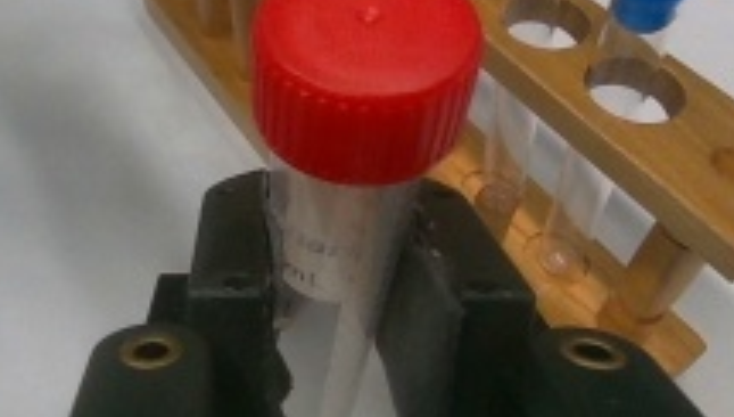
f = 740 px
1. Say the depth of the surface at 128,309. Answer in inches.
Its depth is about 9.0 in.
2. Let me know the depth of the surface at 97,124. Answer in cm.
The surface at 97,124 sits about 27.7 cm away.
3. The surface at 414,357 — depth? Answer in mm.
Roughly 83 mm from the viewpoint.
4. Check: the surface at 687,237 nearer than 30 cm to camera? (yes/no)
yes
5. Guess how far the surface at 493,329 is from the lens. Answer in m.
The camera is 0.074 m from the surface at 493,329.
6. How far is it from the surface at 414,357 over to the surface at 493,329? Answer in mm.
12 mm
